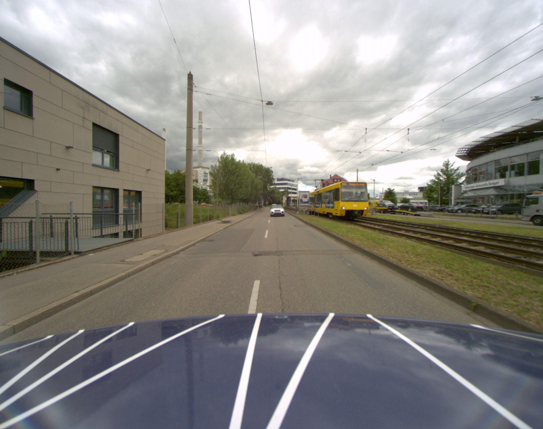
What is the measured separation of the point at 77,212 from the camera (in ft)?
32.7

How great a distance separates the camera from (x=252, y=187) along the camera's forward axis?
49248mm

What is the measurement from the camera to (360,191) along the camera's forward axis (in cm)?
1956

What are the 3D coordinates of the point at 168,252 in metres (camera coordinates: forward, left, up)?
(7.63, 3.80, -1.39)

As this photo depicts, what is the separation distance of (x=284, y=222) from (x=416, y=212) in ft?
86.7

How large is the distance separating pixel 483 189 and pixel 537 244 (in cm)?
4020

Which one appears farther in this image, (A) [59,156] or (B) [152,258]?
(A) [59,156]

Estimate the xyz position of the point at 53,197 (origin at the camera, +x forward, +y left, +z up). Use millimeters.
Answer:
(8801, 9621, 727)

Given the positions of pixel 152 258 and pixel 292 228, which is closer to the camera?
pixel 152 258

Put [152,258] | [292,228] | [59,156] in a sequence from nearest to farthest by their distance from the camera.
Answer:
[152,258] → [59,156] → [292,228]

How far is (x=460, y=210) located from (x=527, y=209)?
78.3 feet

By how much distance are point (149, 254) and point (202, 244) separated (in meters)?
2.72

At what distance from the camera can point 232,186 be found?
3260 cm

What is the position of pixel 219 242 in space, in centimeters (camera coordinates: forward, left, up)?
(1038, 258, -134)

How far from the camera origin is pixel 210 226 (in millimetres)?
16492

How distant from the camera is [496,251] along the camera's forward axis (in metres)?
7.89

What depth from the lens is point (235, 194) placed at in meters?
33.5

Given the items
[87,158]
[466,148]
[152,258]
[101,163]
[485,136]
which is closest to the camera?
[152,258]

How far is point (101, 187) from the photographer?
11442 millimetres

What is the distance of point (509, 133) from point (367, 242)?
139 ft

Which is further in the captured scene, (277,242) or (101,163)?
(101,163)

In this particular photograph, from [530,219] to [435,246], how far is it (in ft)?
60.1

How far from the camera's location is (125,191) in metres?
13.7
